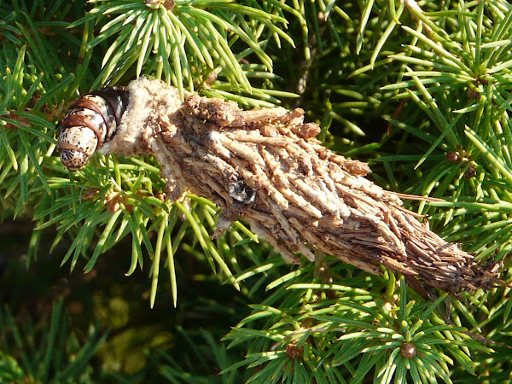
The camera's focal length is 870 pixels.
Grasp planning: width of the bagworm caterpillar at (277, 184)?
Somewhere near 1.2 centimetres.
Roughly how long would you say the bagworm caterpillar at (277, 184) is?
Somewhere around 4.2 centimetres.
Distance of the bagworm caterpillar at (277, 184) from the lens?
About 7.9 centimetres.
